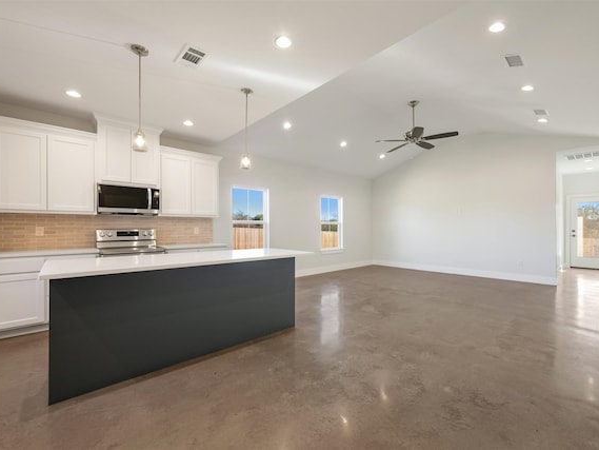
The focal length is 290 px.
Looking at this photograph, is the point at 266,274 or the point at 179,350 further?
the point at 266,274

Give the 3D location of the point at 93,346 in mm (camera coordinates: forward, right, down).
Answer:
(2303, -1623, 952)

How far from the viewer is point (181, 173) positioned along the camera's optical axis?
15.5ft

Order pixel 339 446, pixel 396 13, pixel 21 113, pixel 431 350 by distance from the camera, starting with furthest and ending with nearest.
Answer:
1. pixel 21 113
2. pixel 431 350
3. pixel 396 13
4. pixel 339 446

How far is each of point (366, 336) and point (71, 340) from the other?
2.79 metres

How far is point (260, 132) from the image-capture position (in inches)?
213

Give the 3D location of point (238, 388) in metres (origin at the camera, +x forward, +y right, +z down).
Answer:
(2.30, -0.48, 1.30)

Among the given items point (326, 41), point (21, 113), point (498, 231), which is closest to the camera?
point (326, 41)

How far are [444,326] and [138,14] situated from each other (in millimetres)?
4409

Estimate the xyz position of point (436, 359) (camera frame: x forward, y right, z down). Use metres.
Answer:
(2.76, 1.32, 1.30)

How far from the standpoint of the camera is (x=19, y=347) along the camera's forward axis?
3124 mm

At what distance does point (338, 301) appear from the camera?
15.8ft

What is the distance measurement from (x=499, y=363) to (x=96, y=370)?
3515mm

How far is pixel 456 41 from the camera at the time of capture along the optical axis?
290 cm

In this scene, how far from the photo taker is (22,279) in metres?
3.31

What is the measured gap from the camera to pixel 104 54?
2596mm

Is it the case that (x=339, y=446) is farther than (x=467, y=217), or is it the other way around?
(x=467, y=217)

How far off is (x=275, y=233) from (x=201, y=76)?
161 inches

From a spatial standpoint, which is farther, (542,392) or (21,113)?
(21,113)

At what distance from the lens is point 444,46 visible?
3034mm

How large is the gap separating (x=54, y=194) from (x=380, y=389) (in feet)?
14.1

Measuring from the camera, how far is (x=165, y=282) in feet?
8.64

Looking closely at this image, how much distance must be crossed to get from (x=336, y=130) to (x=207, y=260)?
413cm
